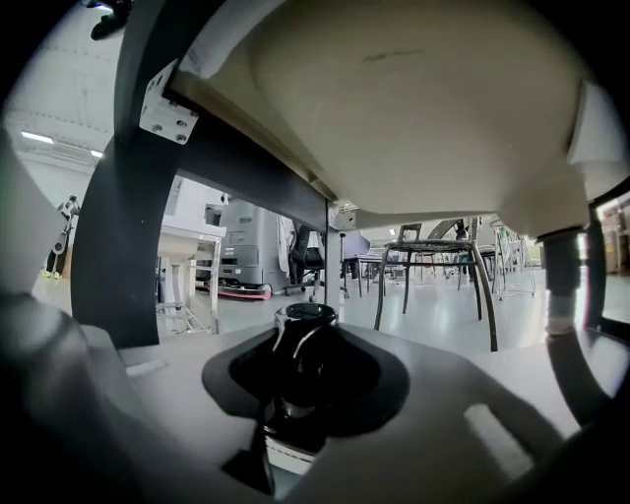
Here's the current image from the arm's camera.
How far is the surface at [229, 238] from the surface at [254, 266]? [centimetres] Leave out the unit.
Answer: 36.3
How far is the surface at [196, 198] from the surface at [317, 221]? [centimetres] Leave out the unit.
Answer: 144.5
How far is the surface at [231, 267] from the surface at [262, 283]? [centimetres] Leave out the unit.
Answer: 30.4
I'd like the distance from the camera to the surface at [317, 221]. [centimetres] Leave out the unit.
Answer: 29.1
What's the camera depth reading for the surface at [196, 198]? [centimetres] Leave out the unit.
Answer: 114.8
I want the one farther from the camera, the surface at [262, 283] or the surface at [218, 173].
Answer: surface at [262, 283]
is the camera less than 50 cm away from the surface at [254, 266]
(yes/no)
Answer: No.
